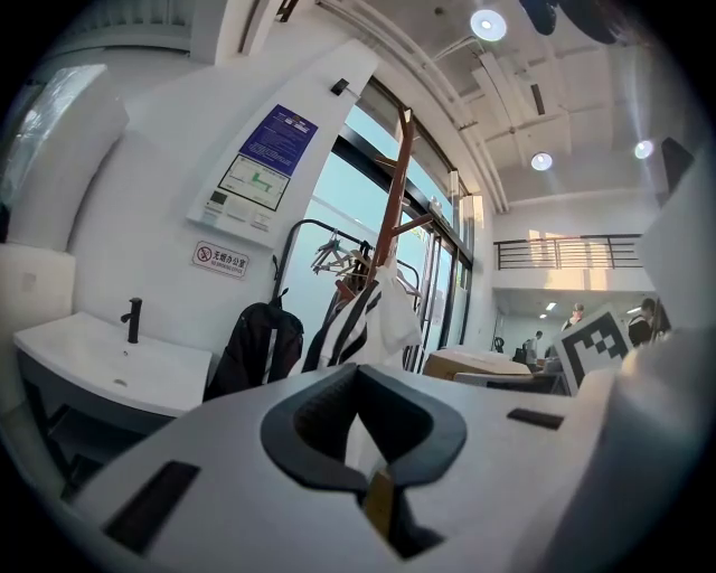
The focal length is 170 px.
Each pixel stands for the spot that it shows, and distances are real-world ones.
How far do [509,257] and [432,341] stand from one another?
3551mm

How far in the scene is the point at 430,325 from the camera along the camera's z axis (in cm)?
208.9

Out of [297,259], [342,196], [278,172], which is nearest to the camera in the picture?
[278,172]

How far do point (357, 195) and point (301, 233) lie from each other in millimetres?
753

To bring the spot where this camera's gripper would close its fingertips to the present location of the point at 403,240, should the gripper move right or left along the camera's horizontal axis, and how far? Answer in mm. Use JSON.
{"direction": "right", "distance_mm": 522}

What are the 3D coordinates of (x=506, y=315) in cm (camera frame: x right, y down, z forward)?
(439.8, 93.9, 396.4)

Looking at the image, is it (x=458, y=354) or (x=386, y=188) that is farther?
(x=386, y=188)

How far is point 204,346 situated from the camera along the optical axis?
1.863ft

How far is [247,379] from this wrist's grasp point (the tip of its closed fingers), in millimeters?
622

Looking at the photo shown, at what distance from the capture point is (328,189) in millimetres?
1315

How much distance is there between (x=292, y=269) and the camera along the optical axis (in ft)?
3.51

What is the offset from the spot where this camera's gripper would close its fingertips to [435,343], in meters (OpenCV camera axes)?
(1.222, 0.879, 2.293)

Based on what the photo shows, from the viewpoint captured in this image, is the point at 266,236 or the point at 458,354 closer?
the point at 458,354

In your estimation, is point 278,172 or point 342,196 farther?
point 342,196

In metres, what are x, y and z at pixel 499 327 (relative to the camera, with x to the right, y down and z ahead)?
(4.147, 1.286, 3.959)

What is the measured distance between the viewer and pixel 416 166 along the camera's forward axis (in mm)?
1985

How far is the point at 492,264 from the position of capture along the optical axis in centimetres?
367.2

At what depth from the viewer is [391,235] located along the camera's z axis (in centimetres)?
34.5

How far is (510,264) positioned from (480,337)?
2236 millimetres

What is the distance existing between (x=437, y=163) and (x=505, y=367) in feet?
12.35

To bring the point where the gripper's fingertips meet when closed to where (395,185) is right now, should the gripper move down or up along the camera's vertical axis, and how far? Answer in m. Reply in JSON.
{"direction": "up", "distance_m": 0.286}

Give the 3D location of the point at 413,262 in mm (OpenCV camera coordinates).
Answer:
(686, -251, 1970)

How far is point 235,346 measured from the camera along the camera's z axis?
0.51m

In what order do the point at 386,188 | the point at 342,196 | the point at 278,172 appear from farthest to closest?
the point at 386,188 > the point at 342,196 > the point at 278,172

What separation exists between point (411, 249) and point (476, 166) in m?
3.19

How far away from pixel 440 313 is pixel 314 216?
7.303 ft

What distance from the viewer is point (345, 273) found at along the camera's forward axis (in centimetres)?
107.7
